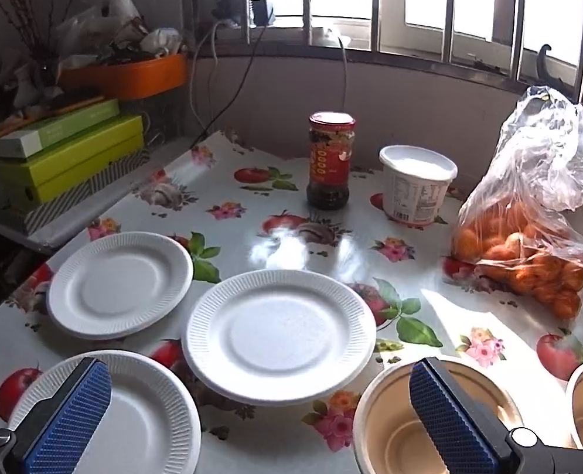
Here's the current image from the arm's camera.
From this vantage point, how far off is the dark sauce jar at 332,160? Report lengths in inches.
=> The z-distance from the camera to the dark sauce jar at 332,160 is 19.7 in.
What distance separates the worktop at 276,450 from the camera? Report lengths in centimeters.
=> From the lens, the worktop at 276,450 is about 23.7 cm away.
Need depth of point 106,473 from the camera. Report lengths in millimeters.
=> The distance between the lens and point 106,473 is 203 mm.
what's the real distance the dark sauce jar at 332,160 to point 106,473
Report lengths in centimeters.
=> distance from the dark sauce jar at 332,160 to point 106,473 is roughly 45.6 cm
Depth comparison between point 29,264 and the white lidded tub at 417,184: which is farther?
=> Seen from the camera, of point 29,264 and the white lidded tub at 417,184 the further one is point 29,264.
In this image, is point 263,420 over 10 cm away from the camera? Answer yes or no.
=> yes
